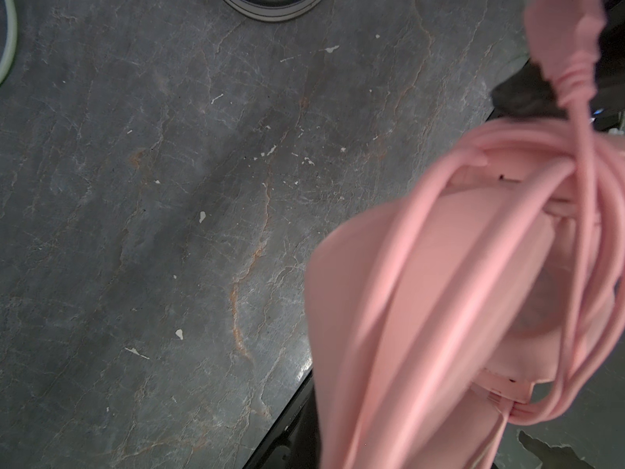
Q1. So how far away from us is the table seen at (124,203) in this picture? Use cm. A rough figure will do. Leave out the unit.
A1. 28

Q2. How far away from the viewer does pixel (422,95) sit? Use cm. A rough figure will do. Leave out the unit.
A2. 30

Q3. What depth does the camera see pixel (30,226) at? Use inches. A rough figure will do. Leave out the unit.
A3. 11

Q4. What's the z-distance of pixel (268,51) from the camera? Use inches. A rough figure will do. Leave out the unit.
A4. 11

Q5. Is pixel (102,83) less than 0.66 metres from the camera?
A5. Yes.

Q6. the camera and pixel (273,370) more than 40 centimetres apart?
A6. No.

